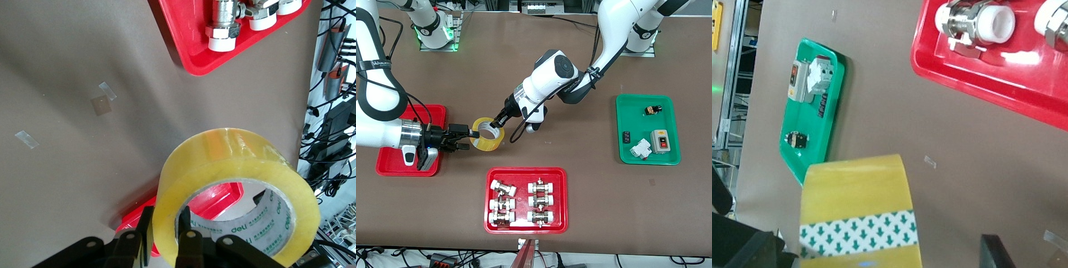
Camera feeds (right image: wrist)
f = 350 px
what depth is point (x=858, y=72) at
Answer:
28.1 inches.
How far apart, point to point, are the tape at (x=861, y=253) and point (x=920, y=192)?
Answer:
14.9 inches.
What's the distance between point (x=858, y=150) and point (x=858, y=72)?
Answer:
6.3 inches.
